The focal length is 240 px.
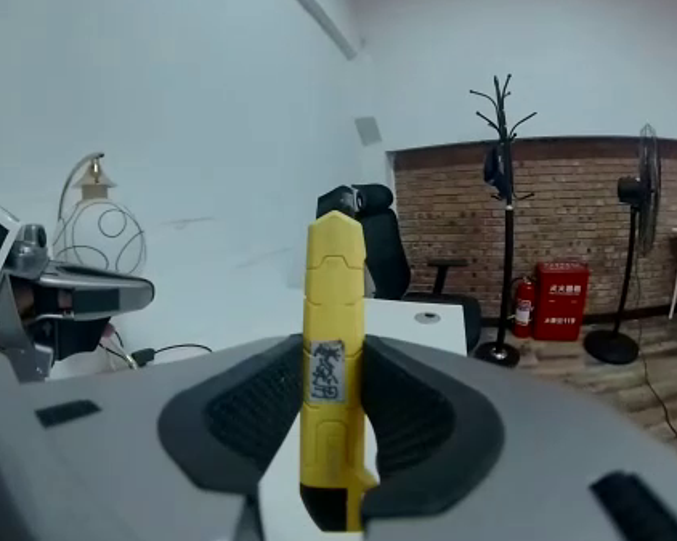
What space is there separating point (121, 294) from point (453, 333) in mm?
619

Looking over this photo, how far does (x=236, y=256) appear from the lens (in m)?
0.704

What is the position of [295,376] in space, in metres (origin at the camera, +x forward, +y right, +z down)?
(0.109, -0.019, 0.049)

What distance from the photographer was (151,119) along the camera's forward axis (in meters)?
0.398

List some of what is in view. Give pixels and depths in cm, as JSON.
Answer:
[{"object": "yellow plastic utility knife", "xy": [336, 273], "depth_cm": 11.5}, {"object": "small white sticker", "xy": [324, 374], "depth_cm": 11.2}, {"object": "half-hidden utility knife", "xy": [332, 337], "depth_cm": 11.2}]

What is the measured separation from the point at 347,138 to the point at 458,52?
1.140 m

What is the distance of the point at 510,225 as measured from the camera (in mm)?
1268

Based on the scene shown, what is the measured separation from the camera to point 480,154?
156.3 cm

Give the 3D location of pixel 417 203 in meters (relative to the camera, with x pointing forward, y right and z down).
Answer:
(1.879, 0.657, -0.535)

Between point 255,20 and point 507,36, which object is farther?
point 507,36

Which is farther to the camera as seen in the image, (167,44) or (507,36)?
(507,36)

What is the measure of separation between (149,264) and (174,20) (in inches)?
25.46

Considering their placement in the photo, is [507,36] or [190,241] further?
[507,36]

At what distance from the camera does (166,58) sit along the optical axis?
37.3 cm

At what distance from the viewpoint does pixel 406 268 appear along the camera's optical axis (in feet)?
5.136

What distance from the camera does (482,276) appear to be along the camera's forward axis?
1.841 m

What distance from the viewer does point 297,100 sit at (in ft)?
2.970

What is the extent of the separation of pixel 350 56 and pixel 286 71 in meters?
0.978
